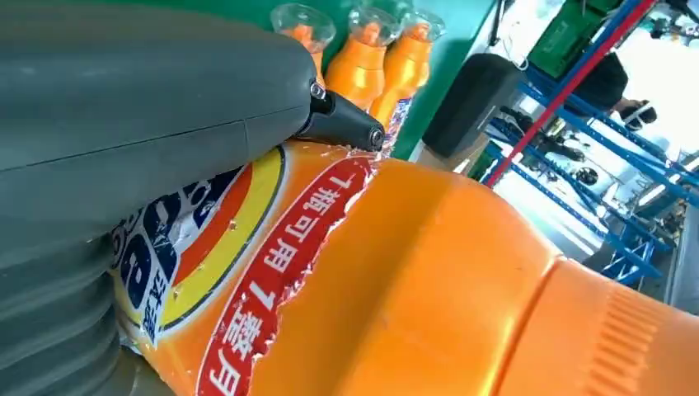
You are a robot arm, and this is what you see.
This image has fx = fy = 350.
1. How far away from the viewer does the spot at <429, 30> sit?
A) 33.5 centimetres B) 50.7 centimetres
B
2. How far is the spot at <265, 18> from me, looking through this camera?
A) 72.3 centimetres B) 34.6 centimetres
B
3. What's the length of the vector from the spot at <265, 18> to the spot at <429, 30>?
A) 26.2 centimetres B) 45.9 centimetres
A
